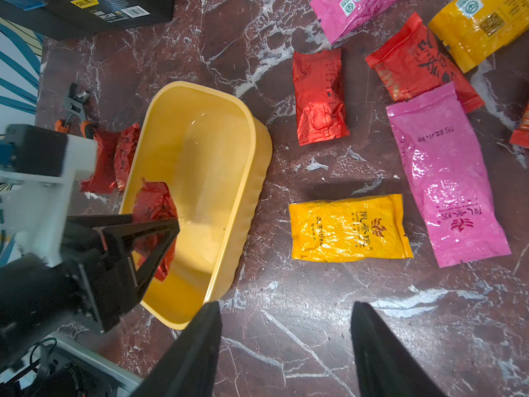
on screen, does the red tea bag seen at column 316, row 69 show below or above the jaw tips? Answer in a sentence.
In the picture, the red tea bag seen at column 316, row 69 is above the jaw tips.
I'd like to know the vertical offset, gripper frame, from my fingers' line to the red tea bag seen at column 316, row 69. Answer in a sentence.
That's 59 millimetres up, gripper frame.
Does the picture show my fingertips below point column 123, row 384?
No.
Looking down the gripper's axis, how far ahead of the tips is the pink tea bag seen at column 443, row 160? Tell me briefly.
About 124 millimetres along the axis.
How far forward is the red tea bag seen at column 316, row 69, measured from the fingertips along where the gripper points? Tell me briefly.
About 222 millimetres along the axis.
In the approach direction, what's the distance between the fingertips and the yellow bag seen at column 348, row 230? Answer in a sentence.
That'd be 124 millimetres.
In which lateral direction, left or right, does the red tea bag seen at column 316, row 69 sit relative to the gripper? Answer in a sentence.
It's right for the red tea bag seen at column 316, row 69.
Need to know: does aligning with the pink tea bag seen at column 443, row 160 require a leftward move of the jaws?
No.
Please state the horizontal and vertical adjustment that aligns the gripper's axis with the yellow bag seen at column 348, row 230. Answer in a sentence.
The sideways and vertical offset from the gripper's axis to the yellow bag seen at column 348, row 230 is 59 millimetres right and 62 millimetres down.
